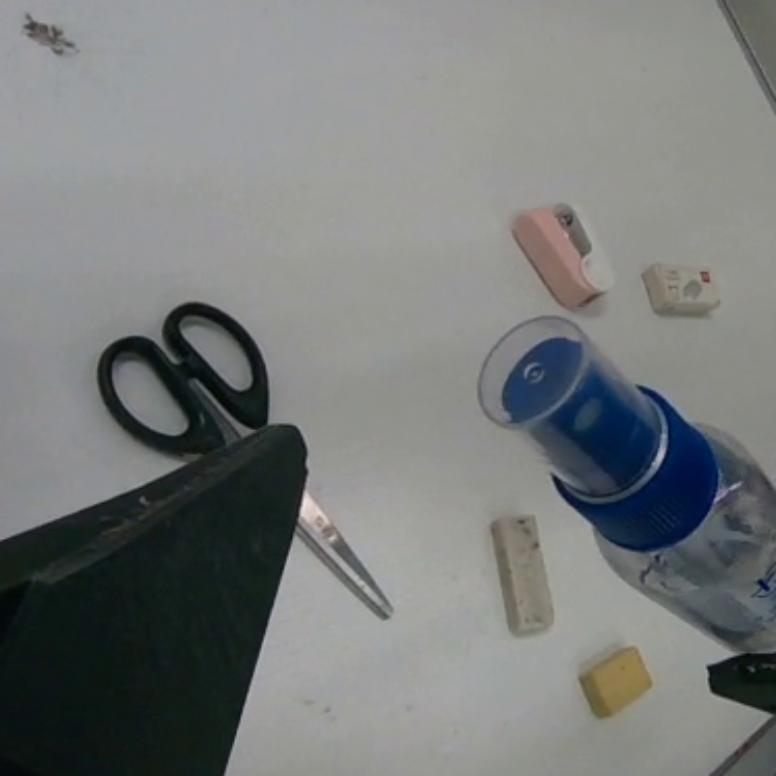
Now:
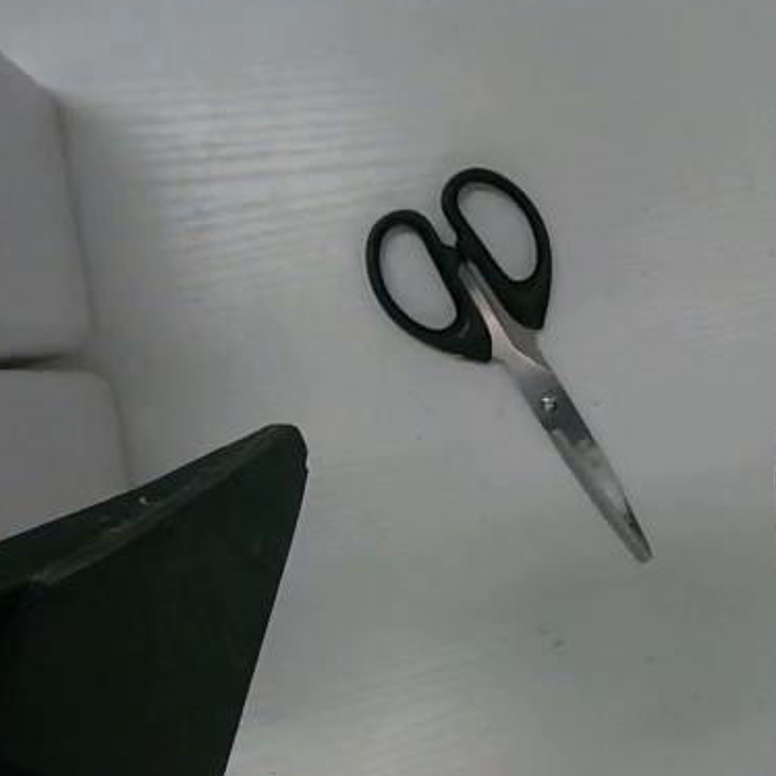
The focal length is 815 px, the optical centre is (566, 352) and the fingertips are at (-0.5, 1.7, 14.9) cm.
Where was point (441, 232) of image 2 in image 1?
[169, 354]
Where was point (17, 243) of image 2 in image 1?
out of view
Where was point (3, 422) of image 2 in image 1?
out of view
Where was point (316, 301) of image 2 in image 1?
[48, 419]
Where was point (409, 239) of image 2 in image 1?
[137, 363]
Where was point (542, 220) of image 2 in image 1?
[255, 345]
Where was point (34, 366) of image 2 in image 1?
out of view
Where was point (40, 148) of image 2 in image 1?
out of view
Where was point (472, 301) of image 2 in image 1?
[203, 409]
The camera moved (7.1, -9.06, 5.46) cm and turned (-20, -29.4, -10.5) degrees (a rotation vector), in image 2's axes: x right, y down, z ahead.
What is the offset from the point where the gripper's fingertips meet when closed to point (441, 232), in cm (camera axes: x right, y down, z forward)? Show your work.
Same point in image 1: (169, 354)
Lens distortion: small
Corrected for the turn = (169, 354) rotated by (20, 29.4, 10.5) degrees = (638, 34)
Shift in y = 34 - 232 = -198 px
Pixels from centre = 34 - 352 = -318 px
Depth = (focal length * move down - pixels from centre * move ahead) / shift = (815 * (-9.06) - (-318) * 5.46) / (-198) = (-7383.9 - (-1736.28)) / (-198) = -5647.62 / (-198) = 28.5 cm
Right of the camera = (x - centre x) * depth / focal length = (441 - 566) * 28.5 / 815 = -4.4 cm
Down from the camera = (y - centre y) * depth / focal length = (232 - 352) * 28.5 / 815 = -4.2 cm
Offset = (right, down, depth) - fingertips = (-4.4, -4.2, 28.5) - (-0.5, 1.7, 14.9) = (-3.9, -5.9, 13.6) cm
Between the fingers? no
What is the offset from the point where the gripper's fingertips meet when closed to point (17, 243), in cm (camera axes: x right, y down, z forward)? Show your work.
Same point in image 1: out of view, so can't triangulate
Estimated depth: about 21.7 cm
Right of the camera: about -14.8 cm
Down from the camera: about -3.0 cm
Offset = (right, down, depth) - fingertips = (-14.8, -3.0, 21.7) - (-0.5, 1.7, 14.9) = (-14.3, -4.7, 6.8) cm
Between the fingers? no
